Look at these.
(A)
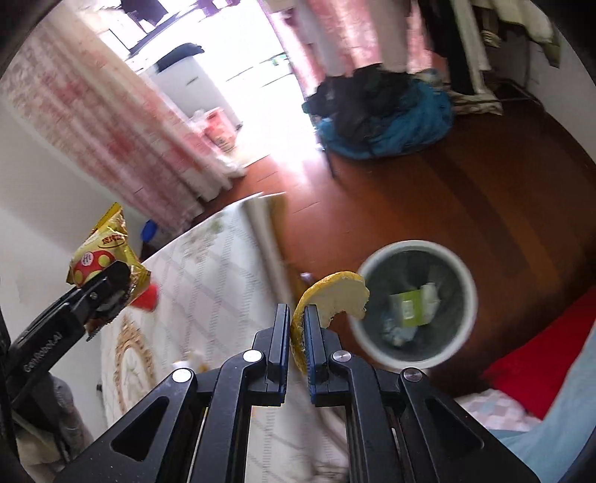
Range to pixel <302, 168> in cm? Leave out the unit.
102.5
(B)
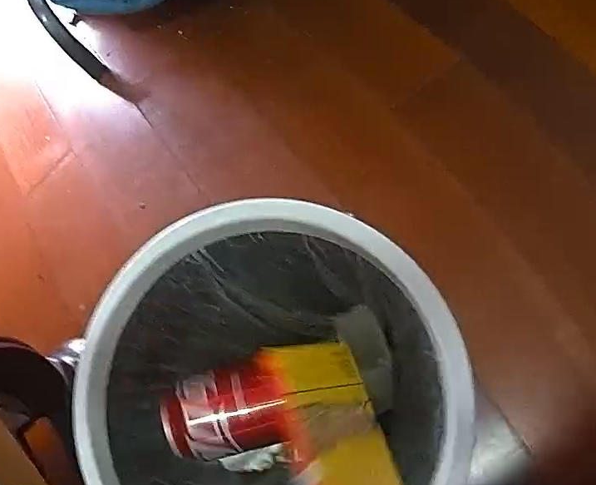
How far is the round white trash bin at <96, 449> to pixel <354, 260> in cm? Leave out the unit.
20.5
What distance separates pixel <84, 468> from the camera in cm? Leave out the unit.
28.6
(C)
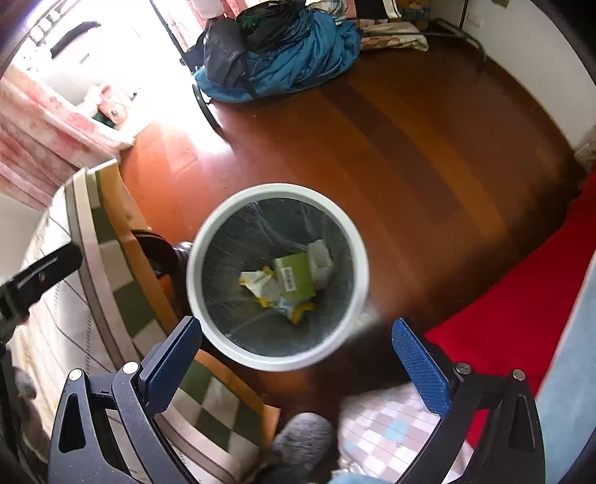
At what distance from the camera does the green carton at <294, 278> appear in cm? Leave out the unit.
41.5
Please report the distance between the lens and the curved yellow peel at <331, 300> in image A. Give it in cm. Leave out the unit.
14.2
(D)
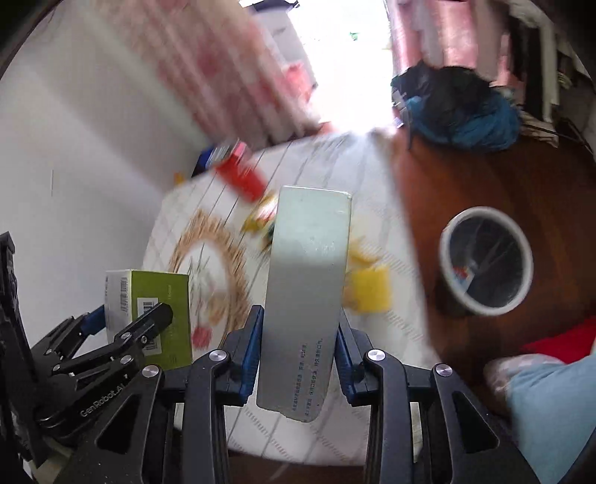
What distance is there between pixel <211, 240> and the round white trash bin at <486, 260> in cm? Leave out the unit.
69.7
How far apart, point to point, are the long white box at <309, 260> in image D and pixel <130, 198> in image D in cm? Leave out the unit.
102.0
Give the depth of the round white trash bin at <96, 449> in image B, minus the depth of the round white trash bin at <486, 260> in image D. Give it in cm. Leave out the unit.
-18.3
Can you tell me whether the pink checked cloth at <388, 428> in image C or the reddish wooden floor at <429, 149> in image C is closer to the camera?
pink checked cloth
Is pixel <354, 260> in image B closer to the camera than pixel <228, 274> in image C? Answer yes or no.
Yes.
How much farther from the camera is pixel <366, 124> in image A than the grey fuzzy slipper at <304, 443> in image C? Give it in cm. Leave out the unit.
29.9
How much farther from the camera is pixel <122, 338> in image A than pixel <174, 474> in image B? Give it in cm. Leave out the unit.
6.1
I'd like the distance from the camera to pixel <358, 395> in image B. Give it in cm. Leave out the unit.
36.6
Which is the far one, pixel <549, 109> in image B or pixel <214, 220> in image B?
pixel <549, 109> in image B
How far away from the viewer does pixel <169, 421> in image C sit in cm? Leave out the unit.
20.0
